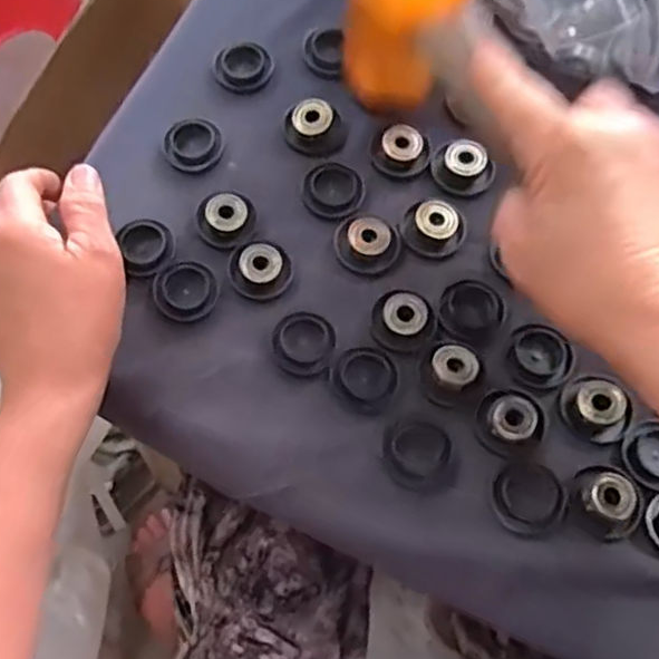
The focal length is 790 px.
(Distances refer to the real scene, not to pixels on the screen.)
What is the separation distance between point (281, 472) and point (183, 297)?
0.336ft

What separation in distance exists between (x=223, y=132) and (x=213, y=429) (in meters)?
0.171

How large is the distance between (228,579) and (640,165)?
291mm

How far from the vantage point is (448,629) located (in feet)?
2.490

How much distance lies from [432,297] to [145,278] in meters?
0.148

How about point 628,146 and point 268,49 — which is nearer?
point 628,146

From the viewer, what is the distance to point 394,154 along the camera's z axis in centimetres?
44.2

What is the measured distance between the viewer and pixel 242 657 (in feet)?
1.387

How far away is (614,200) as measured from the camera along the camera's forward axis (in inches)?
11.54

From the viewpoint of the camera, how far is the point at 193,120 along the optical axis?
0.446 metres

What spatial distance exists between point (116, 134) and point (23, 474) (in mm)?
210

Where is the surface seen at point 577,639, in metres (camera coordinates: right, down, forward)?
(0.110, 0.140, 0.365)

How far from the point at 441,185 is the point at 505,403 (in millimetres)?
127

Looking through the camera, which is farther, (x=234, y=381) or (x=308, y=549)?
(x=308, y=549)

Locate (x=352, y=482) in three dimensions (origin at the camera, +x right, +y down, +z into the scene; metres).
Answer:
(0.010, 0.074, 0.381)

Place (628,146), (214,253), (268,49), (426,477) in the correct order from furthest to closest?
(268,49)
(214,253)
(426,477)
(628,146)

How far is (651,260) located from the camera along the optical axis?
0.286 meters

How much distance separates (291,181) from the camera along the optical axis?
1.433 feet

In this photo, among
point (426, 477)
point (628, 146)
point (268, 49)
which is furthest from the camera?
point (268, 49)

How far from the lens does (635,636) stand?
0.363 m

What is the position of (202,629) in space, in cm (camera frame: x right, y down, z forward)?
(-7.3, 17.1, 43.7)

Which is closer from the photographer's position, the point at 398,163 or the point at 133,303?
the point at 133,303

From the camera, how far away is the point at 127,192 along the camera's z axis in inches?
16.50
